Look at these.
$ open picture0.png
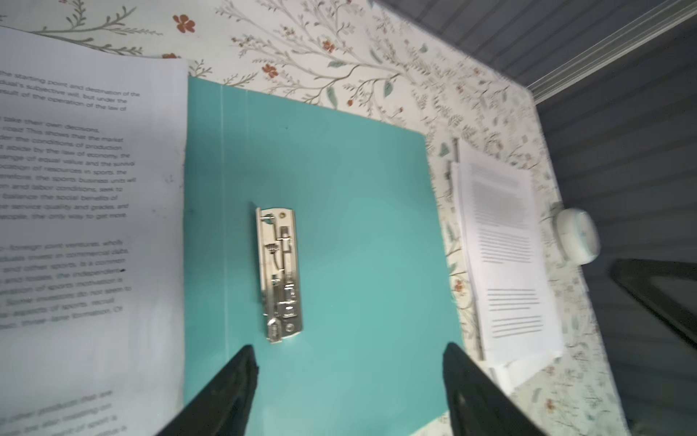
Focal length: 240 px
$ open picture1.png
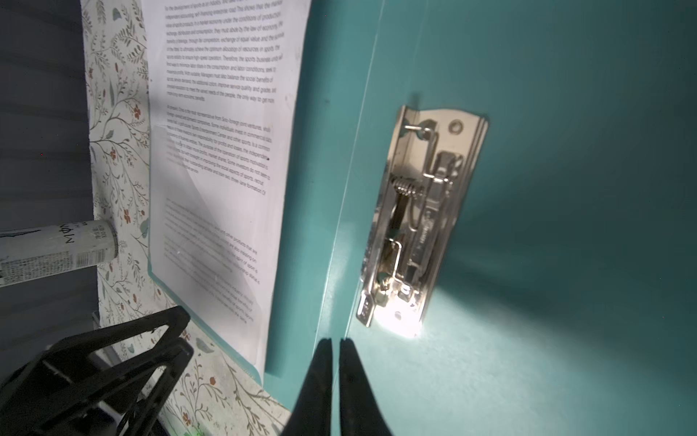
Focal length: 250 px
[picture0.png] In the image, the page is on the right.
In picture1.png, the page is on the left.
